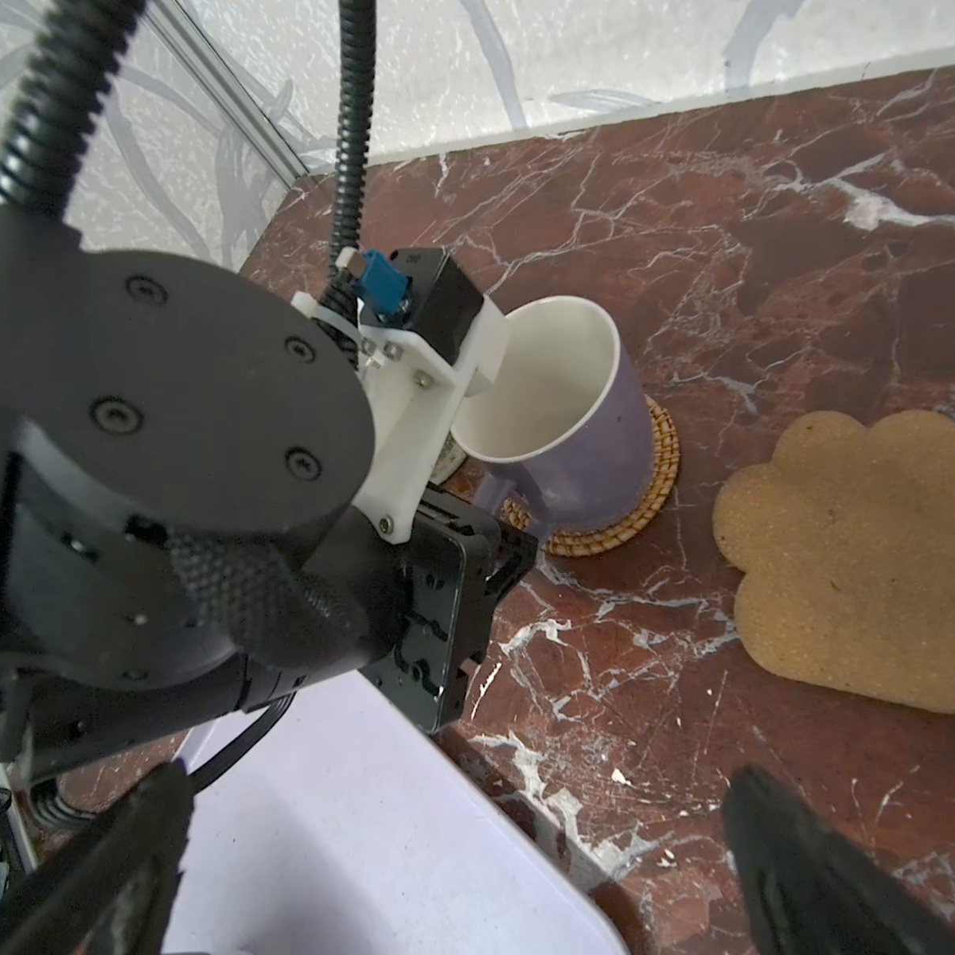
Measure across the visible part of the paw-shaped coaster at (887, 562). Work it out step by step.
Actual size ≈ 12.2 cm
Opposite edges: (850, 693), (916, 410)
Apparent size = √((916 - 850)² + (693 - 410)²) = 291 px
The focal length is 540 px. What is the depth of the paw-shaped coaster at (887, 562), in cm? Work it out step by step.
Depth = focal length × actual size / apparent size = 540 × 12.2 / 291 = 22.6 cm
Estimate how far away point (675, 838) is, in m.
0.228
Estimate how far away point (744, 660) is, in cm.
24.2
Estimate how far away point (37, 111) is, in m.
0.080
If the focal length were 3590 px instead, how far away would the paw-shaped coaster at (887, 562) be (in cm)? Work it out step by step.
Depth = focal length × actual size / apparent size = 3590 × 12.2 / 291 = 150.5 cm
